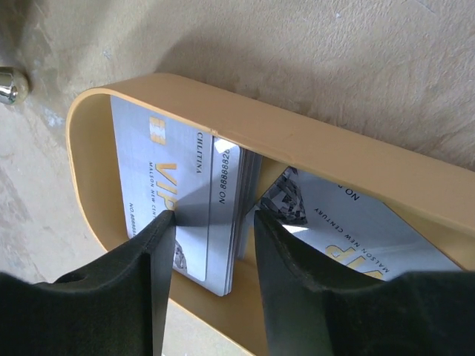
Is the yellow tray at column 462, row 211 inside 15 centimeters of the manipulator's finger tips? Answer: Yes
